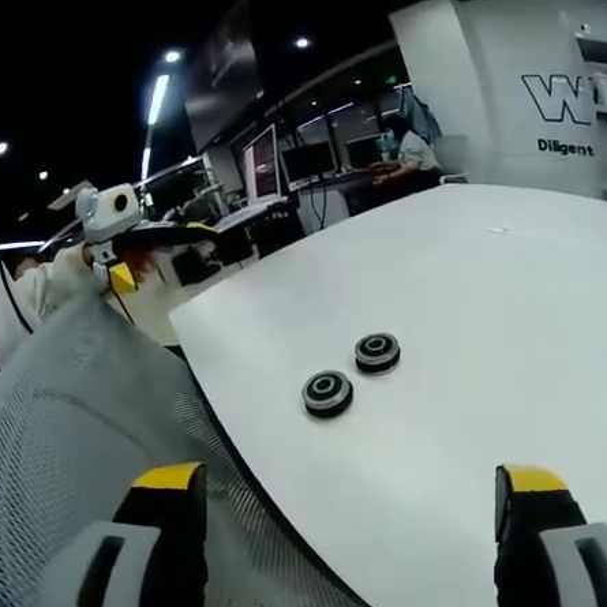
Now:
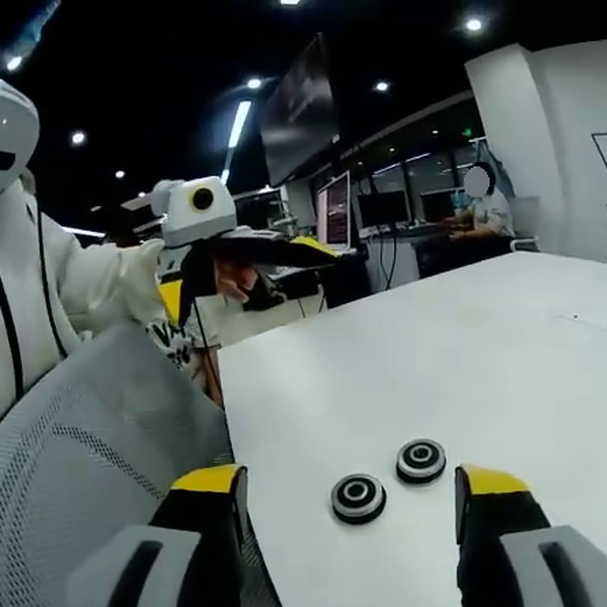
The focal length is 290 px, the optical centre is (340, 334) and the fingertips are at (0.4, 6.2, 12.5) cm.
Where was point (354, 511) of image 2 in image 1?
[324, 403]
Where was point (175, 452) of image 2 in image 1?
[147, 402]
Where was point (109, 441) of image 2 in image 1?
[87, 399]
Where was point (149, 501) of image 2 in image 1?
[132, 449]
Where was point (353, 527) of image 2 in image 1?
[326, 420]
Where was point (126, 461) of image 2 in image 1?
[106, 415]
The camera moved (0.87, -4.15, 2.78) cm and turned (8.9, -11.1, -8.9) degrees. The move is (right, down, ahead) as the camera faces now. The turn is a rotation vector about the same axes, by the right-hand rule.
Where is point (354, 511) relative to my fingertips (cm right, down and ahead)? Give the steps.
In image 1: (324, 403)
Lens distortion: too large to triangulate
Depth by eye: about 19.1 cm
Right of the camera: about 1.1 cm
Down from the camera: about 13.4 cm
From the fingertips = (right, down, depth) - fingertips = (1.1, 13.4, 19.1) - (0.4, 6.2, 12.5) = (0.7, 7.2, 6.6) cm
If I closed now, would that point be between the fingertips? no
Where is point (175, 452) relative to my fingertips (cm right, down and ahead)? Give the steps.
In image 1: (147, 402)
Lens distortion: too large to triangulate
Depth by eye: about 24.3 cm
Right of the camera: about -16.8 cm
Down from the camera: about 12.0 cm
From the fingertips = (right, down, depth) - fingertips = (-16.8, 12.0, 24.3) - (0.4, 6.2, 12.5) = (-17.2, 5.8, 11.8) cm
If I closed now, would that point be between the fingertips? no
